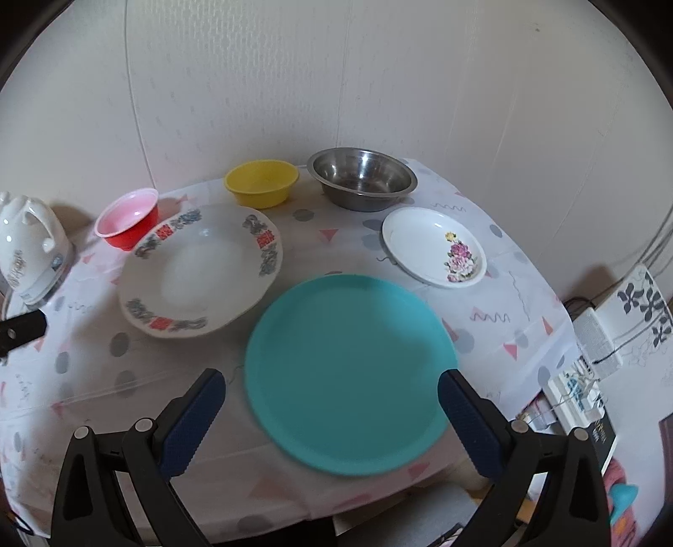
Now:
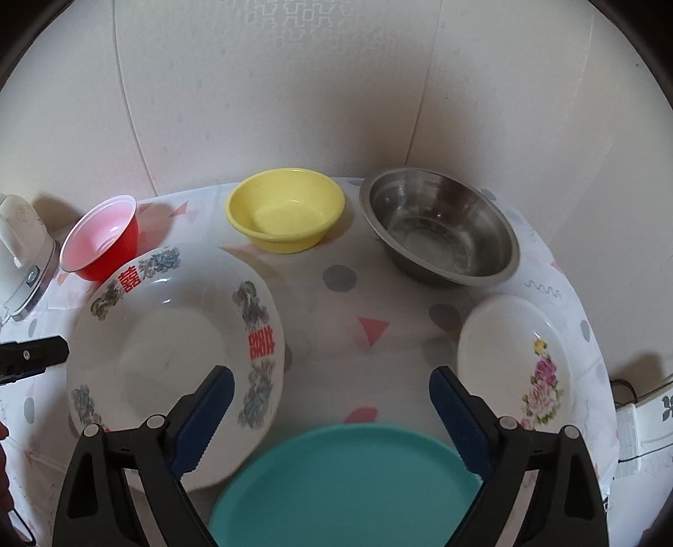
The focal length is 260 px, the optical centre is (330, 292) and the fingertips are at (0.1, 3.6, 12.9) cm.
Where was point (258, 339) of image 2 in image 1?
[263, 238]
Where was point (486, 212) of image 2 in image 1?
[390, 164]
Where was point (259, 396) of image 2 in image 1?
[270, 260]
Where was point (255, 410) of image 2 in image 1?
[269, 266]
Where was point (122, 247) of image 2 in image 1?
[148, 220]
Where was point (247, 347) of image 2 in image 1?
[256, 245]
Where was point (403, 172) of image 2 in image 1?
[333, 151]
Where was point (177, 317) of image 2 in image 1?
[204, 246]
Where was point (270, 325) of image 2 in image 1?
[269, 229]
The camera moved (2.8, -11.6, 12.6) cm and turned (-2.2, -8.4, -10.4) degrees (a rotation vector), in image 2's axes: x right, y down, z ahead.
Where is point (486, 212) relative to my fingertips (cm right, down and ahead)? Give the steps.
Match in image 1: (390, 164)
Lens distortion: too large to triangulate
Depth by eye ≈ 25.8 cm
Right of the camera ≈ 18.6 cm
Down from the camera ≈ -9.5 cm
From the fingertips = (right, down, depth) − fingertips = (18.6, -9.5, 25.8) − (0.1, 3.6, 12.9) = (18.5, -13.1, 12.9) cm
Between the fingers? no
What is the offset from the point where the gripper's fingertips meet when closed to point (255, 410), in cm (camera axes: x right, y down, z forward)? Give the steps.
Match in image 1: (269, 266)
Lens distortion: too large to triangulate
Depth by eye ≈ 13.9 cm
Right of the camera ≈ -4.5 cm
Down from the camera ≈ 7.0 cm
From the fingertips = (right, down, depth) − fingertips = (-4.5, 7.0, 13.9) − (0.1, 3.6, 12.9) = (-4.6, 3.4, 1.0) cm
Between the fingers? no
